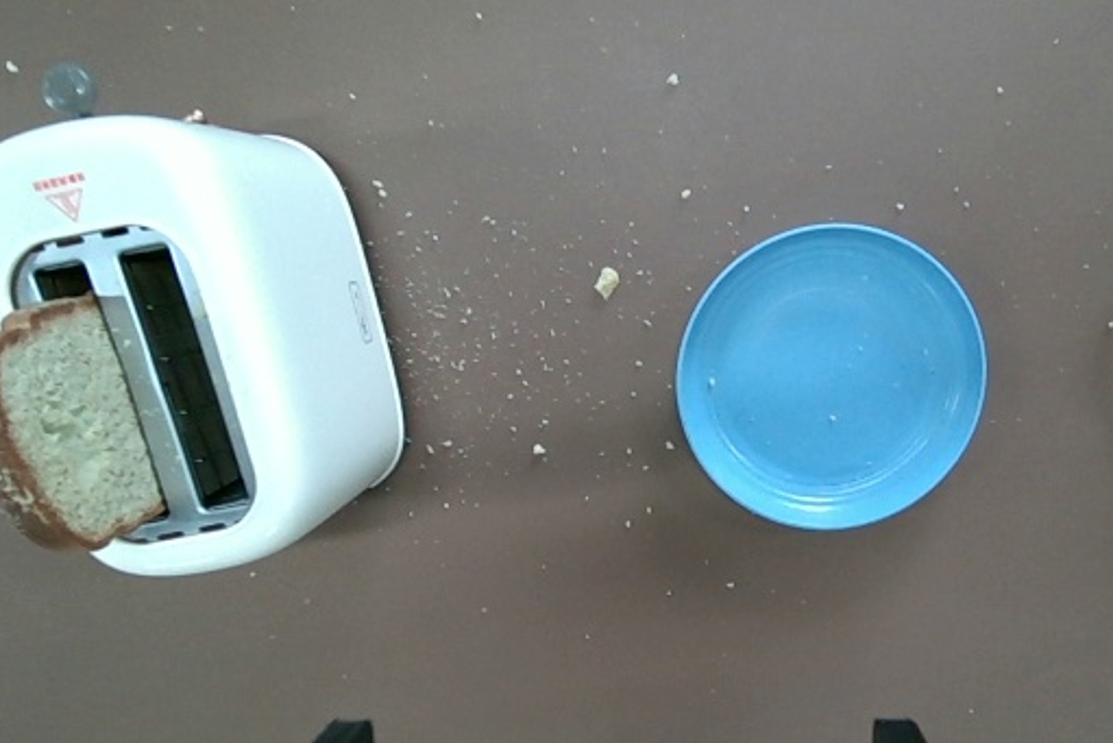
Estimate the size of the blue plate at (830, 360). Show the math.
Actual size ≈ 19.6 cm
Edges: (678, 376), (985, 376)
Apparent size = 985 − 678 = 307 px
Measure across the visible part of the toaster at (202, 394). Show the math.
Actual size ≈ 21.6 cm
Edges: (127, 115), (248, 561)
Apparent size = √((248 − 127)² + (561 − 115)²) = 462 px
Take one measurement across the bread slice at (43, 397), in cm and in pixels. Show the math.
Actual size ≈ 10.6 cm
Edges: (15, 312), (93, 547)
Apparent size = √((93 − 15)² + (547 − 312)²) = 248 px
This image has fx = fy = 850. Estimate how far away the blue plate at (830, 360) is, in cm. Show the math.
Distance from the camera = focal length × actual size ÷ apparent size = 850 × 19.6 ÷ 307 = 54.3 cm
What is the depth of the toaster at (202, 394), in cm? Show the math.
Distance from the camera = focal length × actual size ÷ apparent size = 850 × 21.6 ÷ 462 = 39.7 cm
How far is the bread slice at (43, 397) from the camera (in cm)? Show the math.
Distance from the camera = focal length × actual size ÷ apparent size = 850 × 10.6 ÷ 248 = 36.3 cm
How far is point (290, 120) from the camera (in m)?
0.53
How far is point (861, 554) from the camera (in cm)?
59.0
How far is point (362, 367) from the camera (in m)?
0.50
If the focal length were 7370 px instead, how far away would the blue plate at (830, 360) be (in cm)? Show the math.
Distance from the camera = focal length × actual size ÷ apparent size = 7370 × 19.6 ÷ 307 = 470.5 cm
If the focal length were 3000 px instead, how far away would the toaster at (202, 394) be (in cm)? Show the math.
Distance from the camera = focal length × actual size ÷ apparent size = 3000 × 21.6 ÷ 462 = 140.3 cm
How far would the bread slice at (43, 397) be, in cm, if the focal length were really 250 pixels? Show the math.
Distance from the camera = focal length × actual size ÷ apparent size = 250 × 10.6 ÷ 248 = 10.7 cm
